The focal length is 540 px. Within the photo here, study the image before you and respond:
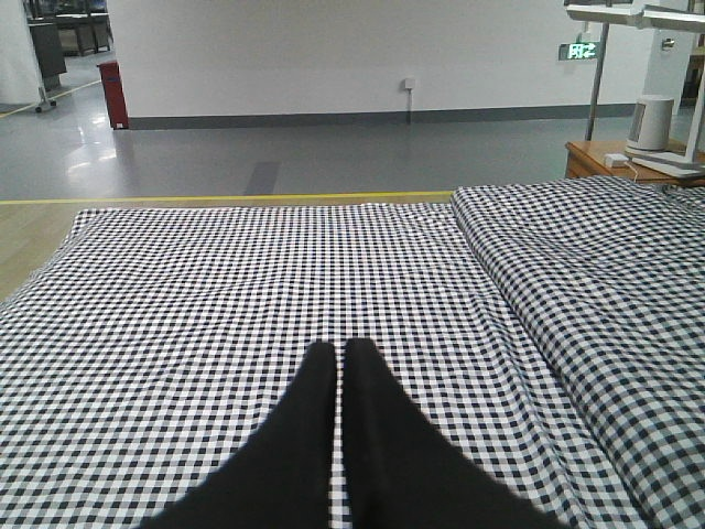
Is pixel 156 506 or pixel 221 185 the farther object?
pixel 221 185

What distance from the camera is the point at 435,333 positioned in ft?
3.050

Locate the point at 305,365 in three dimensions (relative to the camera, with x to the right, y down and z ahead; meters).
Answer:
(-0.006, 0.024, 0.108)

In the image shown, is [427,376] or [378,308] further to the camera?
[378,308]

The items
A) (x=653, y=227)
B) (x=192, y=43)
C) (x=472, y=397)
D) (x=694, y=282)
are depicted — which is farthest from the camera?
(x=192, y=43)

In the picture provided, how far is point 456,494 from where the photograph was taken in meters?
0.065

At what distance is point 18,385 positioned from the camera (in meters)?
0.823

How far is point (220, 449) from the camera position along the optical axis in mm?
699

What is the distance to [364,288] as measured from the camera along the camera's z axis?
108.0 centimetres

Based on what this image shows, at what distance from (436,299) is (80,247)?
32.83 inches

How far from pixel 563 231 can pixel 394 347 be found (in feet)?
1.649

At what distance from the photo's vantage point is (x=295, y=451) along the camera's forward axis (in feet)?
0.247

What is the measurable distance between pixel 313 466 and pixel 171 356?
0.867m

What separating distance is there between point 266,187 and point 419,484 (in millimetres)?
3129

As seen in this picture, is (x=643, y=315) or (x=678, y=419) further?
(x=643, y=315)

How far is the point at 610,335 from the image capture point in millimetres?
784

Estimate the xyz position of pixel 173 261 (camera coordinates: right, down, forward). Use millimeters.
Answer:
(-361, 44, 1206)

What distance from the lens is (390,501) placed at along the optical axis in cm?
6.3

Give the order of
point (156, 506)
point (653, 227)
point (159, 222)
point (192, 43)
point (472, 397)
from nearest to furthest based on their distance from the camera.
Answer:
point (156, 506), point (472, 397), point (653, 227), point (159, 222), point (192, 43)

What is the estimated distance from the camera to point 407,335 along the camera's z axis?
0.926 meters

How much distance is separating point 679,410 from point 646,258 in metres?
0.431

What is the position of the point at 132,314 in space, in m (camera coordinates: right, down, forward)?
(-0.375, 0.133, 1.006)

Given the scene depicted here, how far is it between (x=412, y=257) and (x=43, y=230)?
216.0cm
